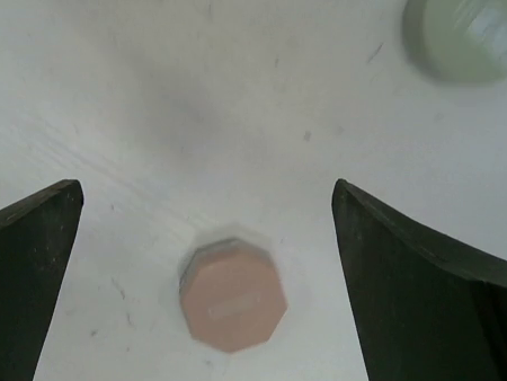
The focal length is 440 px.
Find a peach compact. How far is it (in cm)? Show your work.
Location: (232, 293)
Endpoints: (213, 243), (248, 348)
Span in the image = sqrt((248 - 213)**2 + (348 - 243)**2) = 111 px
Physical span ~ 6.9 cm
Depth = focal length * physical span / span in the image = 440 * 6.9 / 111 = 27.4 cm
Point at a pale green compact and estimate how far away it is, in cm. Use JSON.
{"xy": [472, 19], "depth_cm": 25.8}
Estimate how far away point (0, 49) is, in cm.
26.2
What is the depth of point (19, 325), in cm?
10.6
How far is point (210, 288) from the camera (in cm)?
27.0
